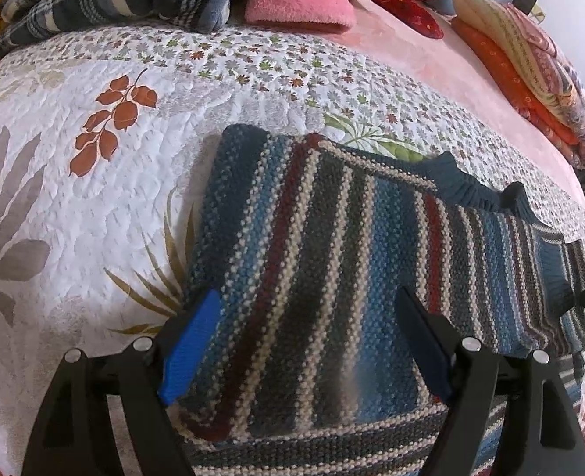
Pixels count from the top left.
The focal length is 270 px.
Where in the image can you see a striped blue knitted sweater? (350, 268)
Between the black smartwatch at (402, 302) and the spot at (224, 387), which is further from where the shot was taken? I'd need a view that shows the black smartwatch, and this one doesn't.
